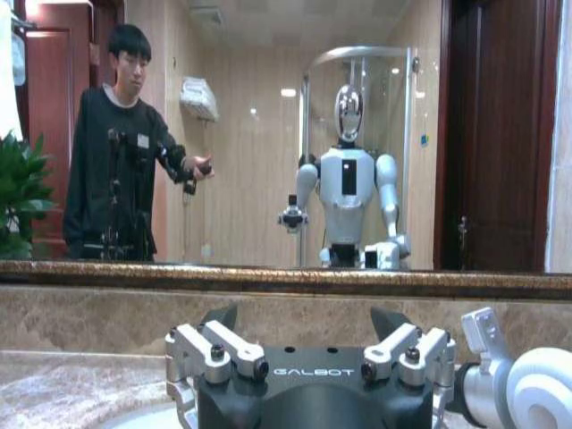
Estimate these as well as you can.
Depth reading at the spot at (287, 288)?
Answer: Roughly 2.3 feet.
Find the distance between the spot at (62, 279) and the spot at (51, 145).
Answer: Roughly 5.9 feet.
In three-dimensional space, how far apart are the spot at (289, 34) and the spot at (287, 288)?
Answer: Roughly 9.3 feet.
Distance of the spot at (84, 243) from the lens?
Answer: Roughly 4.5 feet.
does the spot at (250, 84) sit closer to the lens than the spot at (51, 145) does
True or false?
Answer: False.
What's the z-distance of the spot at (62, 279) from the camera?
Answer: Roughly 2.4 feet.
